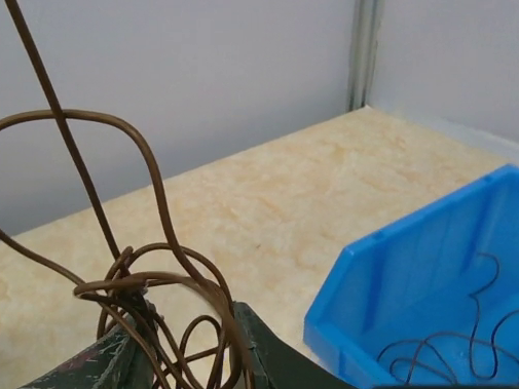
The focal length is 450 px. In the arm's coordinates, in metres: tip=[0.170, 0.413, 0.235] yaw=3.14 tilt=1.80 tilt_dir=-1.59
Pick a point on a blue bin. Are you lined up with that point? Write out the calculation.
Blue bin: pixel (510, 262)
Where the gripper would land if lowered vertically: below the picture
Error right in the picture: about 0.286 m
Error up in the picture: about 0.224 m
Picture right, in the arm's axes = (cos(yaw), sin(yaw)) = (cos(3.14), sin(3.14)) = (-1.000, 0.002)
Picture up, in the arm's axes = (-sin(yaw), cos(yaw)) = (-0.002, -1.000)
Move = error right * picture right + error up * picture up = 0.286 * (-1.000, 0.002) + 0.224 * (-0.002, -1.000) = (-0.286, -0.223) m
Goal = tip + move = (0.170, 0.413) + (-0.286, -0.223) = (-0.116, 0.190) m
Distance to move = sqrt((-0.286)^2 + (-0.223)^2) = 0.363 m
Lined up (within 0.02 m)? 0.363 >= 0.02, so no
